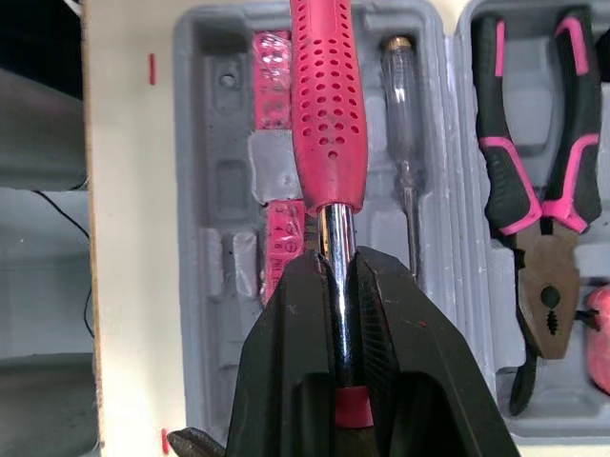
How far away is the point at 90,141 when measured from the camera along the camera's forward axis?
0.597 feet

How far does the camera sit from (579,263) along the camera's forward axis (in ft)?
0.539

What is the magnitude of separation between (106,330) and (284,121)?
12.8cm

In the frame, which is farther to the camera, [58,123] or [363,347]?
[58,123]

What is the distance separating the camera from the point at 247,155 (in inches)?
6.78

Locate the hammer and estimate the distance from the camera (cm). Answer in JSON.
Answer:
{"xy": [329, 106], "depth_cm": 10.4}

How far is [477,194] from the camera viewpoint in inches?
6.33

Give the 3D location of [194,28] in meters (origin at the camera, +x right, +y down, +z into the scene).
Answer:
(-0.047, -0.093, 0.167)

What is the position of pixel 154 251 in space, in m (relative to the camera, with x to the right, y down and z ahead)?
(-0.069, 0.009, 0.177)

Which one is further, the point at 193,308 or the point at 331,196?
the point at 193,308

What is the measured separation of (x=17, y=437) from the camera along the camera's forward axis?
0.933ft

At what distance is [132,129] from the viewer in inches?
7.13

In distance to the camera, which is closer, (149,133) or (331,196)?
(331,196)

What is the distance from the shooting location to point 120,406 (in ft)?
0.573

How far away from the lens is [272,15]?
165mm

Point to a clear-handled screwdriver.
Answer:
(405, 143)

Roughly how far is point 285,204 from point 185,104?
0.062 m

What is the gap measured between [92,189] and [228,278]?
0.080 meters

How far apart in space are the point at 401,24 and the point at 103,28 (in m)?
0.144
